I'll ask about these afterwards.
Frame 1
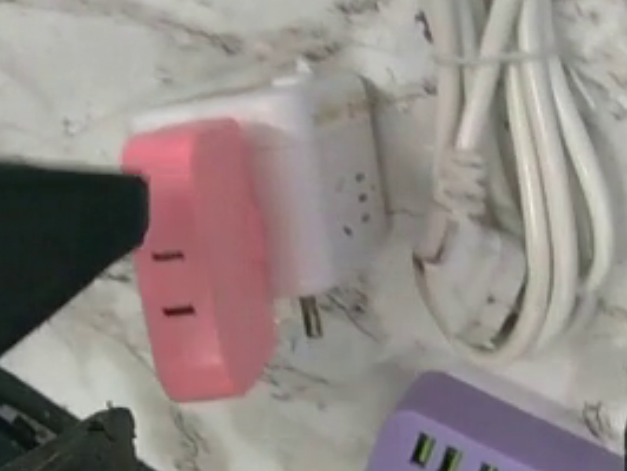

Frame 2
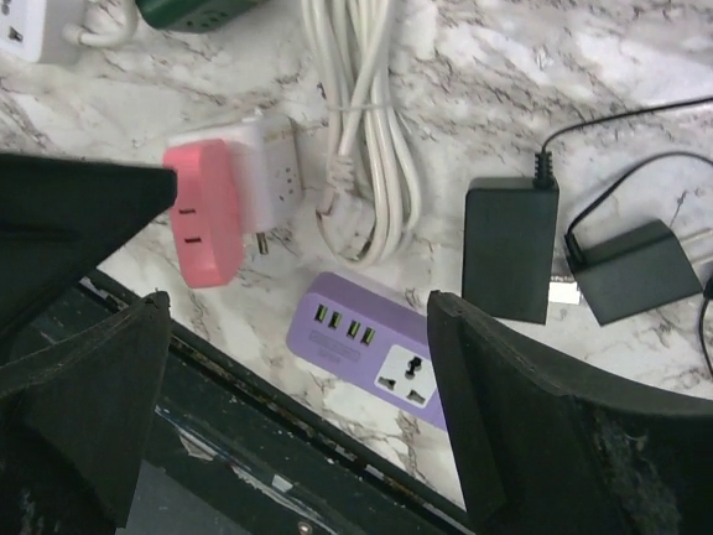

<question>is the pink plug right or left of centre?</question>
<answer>left</answer>
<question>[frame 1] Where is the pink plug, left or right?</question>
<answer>left</answer>
